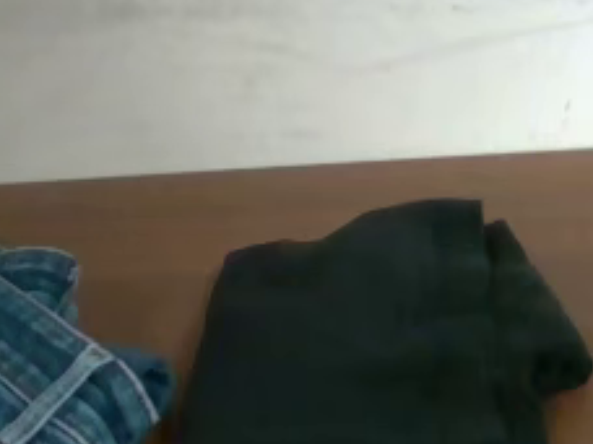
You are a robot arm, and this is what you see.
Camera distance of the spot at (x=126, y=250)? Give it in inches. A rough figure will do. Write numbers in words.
Twenty-one inches
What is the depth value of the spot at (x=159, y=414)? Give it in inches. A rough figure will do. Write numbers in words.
Fourteen inches
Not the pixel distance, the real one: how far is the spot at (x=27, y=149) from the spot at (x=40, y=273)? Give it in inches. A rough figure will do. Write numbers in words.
Ten inches
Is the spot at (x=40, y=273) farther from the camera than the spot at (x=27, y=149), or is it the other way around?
The spot at (x=27, y=149)
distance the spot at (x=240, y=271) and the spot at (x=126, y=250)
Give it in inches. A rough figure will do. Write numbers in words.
Four inches
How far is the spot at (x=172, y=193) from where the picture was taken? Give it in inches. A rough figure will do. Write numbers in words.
Twenty-four inches
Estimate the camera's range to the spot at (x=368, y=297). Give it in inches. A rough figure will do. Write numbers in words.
Seventeen inches
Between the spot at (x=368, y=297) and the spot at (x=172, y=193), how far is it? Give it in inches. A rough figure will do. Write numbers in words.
Nine inches
